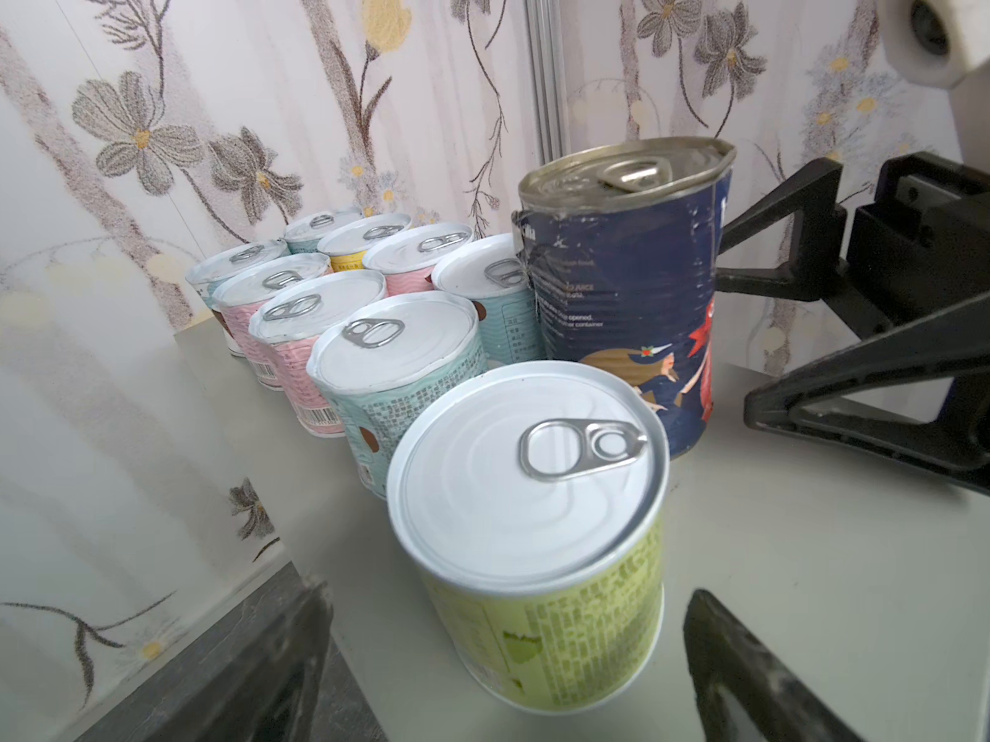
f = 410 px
The separation between the fingertips and the taller dark-blue tomato can at (624, 308) measures 8.9 centimeters.
The gap between the jaw tips and the green can at (531, 533) is about 1.8 centimeters.
